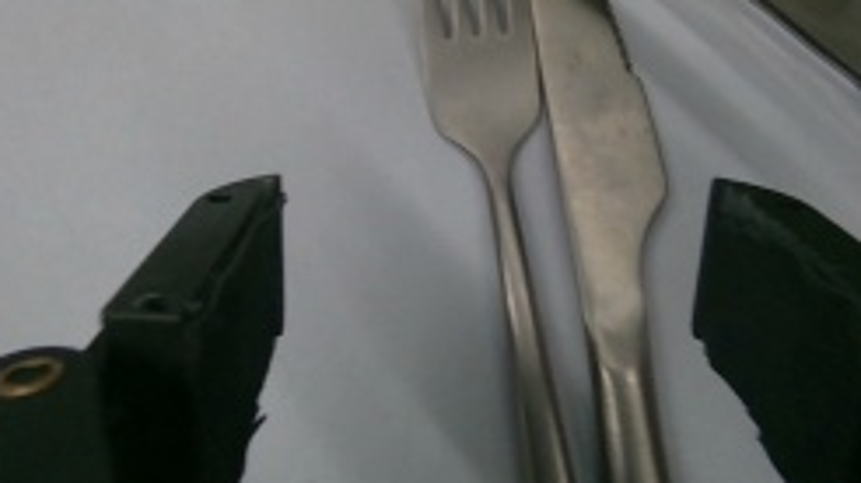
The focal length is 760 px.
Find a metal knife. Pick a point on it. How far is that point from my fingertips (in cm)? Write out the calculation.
Where the fingertips would meet: at (476, 216), depth: about 11.2 cm
Metal knife: at (603, 141), depth: about 15.0 cm
Ahead = object depth - fingertip depth = 15.0 - 11.2 = 3.8 cm
Right of the fingertips: about 2.8 cm
Down from the fingertips: about -1.2 cm
Total distance = sqrt(ahead^2 + right^2 + down^2) = sqrt(3.8^2 + 2.8^2 + (-1.2)^2) = 4.9 cm
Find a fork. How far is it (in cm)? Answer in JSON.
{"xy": [481, 75], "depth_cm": 15.6}
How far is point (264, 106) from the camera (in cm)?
15.6
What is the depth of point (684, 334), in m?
0.139
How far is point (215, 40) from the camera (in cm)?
16.2
